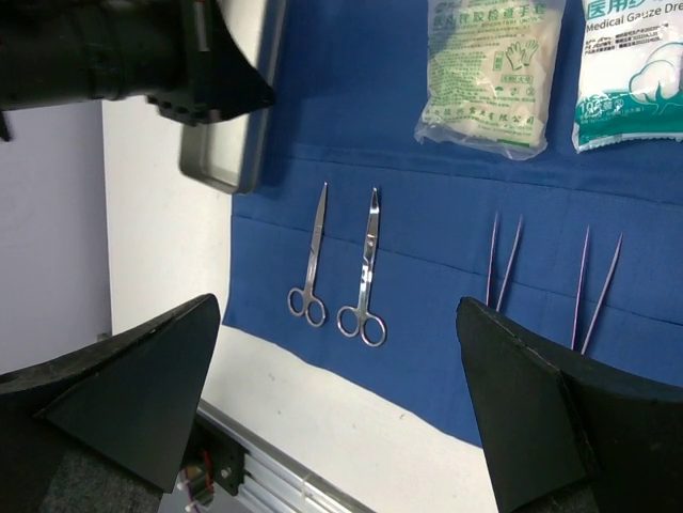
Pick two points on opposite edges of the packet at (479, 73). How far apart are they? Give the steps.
Real size: about 7.6 cm
Opposite edges: (428, 68), (550, 81)
Size in the image = sqrt((550 - 428)^2 + (81 - 68)^2) = 123 px
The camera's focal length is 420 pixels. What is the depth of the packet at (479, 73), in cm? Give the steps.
Depth = focal length * real size / size in the image = 420 * 7.6 / 123 = 26.0 cm
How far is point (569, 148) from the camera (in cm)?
25.6
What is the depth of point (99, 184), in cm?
68.6
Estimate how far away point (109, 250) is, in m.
0.67
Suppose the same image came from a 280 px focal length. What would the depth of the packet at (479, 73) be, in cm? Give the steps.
Depth = focal length * real size / size in the image = 280 * 7.6 / 123 = 17.3 cm
